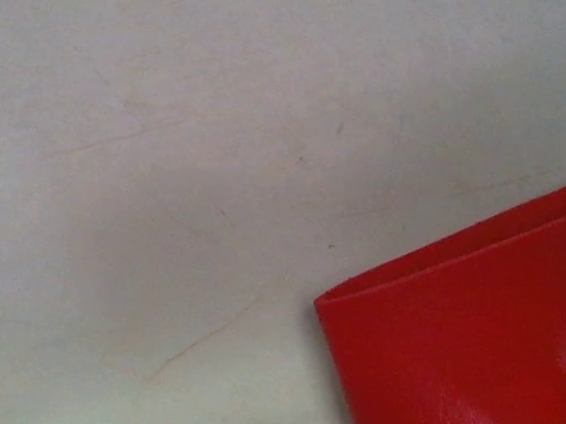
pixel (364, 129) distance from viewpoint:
12.3 cm
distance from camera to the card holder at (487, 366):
11.9 cm
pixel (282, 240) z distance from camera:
11.8 cm
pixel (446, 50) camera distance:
12.7 cm
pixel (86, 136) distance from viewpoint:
11.0 cm
